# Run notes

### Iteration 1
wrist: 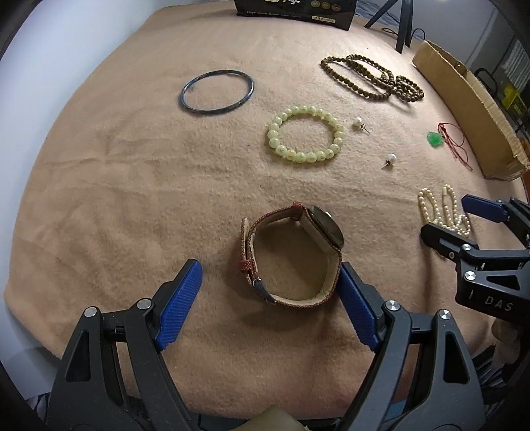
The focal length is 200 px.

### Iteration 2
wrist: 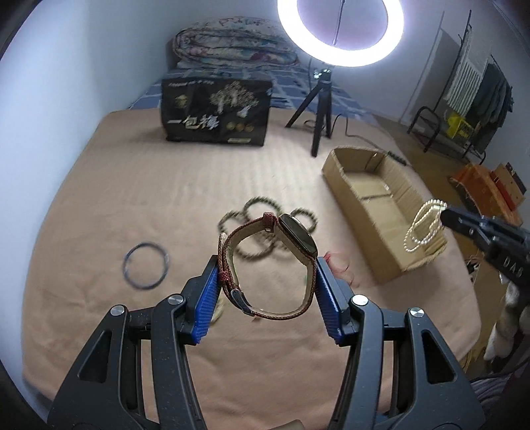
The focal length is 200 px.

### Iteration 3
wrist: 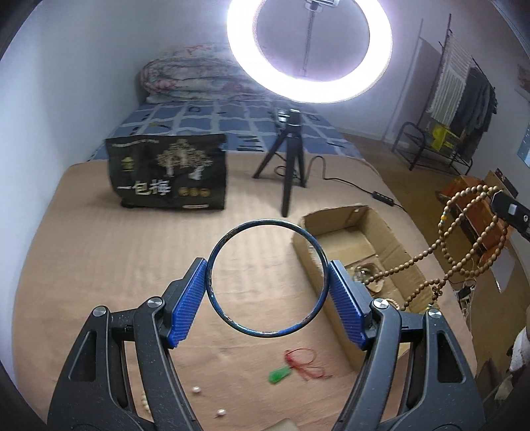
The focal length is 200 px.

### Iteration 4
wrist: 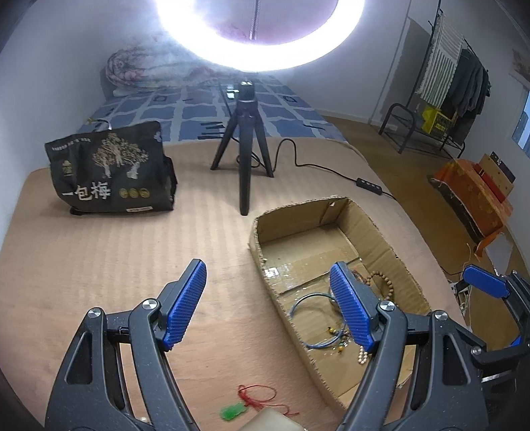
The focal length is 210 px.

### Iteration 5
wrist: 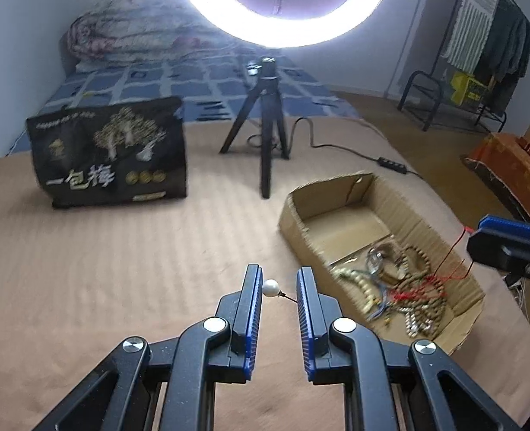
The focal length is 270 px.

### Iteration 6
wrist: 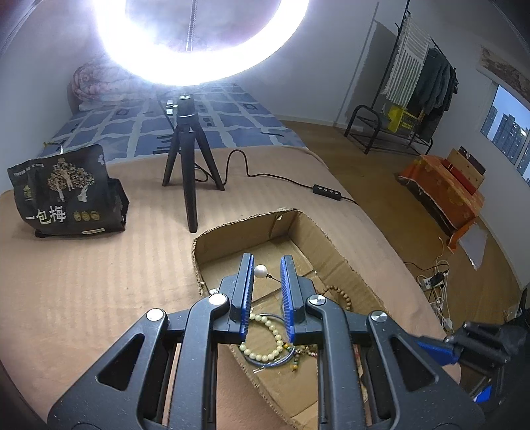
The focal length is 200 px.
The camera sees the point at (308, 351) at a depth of 20.1 centimetres.
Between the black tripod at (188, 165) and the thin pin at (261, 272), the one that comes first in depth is the thin pin.
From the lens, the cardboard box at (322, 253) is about 28.0 centimetres away.
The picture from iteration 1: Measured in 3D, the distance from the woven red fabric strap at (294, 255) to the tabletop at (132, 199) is 12.1 centimetres.
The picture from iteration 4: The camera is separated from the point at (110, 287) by 21.1 centimetres.
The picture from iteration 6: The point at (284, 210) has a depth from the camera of 28.9 centimetres.
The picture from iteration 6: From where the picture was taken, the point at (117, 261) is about 23.5 centimetres away.
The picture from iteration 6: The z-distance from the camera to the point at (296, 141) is 66.1 centimetres.
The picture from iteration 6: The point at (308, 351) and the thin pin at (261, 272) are 16.7 centimetres apart.
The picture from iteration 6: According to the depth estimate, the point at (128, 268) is 23.5 centimetres from the camera.
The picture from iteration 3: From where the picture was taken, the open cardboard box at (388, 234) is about 33.0 centimetres away.
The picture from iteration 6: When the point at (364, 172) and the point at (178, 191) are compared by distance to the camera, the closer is the point at (178, 191).
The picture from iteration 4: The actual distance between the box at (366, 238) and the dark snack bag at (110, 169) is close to 40.3 centimetres.
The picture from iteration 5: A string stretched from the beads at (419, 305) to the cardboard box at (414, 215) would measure 12.9 centimetres.
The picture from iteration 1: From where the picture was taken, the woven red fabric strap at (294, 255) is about 11.9 centimetres away.
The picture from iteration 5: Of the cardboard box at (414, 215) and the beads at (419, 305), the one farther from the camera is the cardboard box.
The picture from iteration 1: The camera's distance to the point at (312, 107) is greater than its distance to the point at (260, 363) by 6.1 centimetres.
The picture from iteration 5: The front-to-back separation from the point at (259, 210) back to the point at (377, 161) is 14.6 centimetres.
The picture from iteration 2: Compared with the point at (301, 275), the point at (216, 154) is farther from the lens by 13.4 centimetres.
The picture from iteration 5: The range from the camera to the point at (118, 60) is 79.2 centimetres.
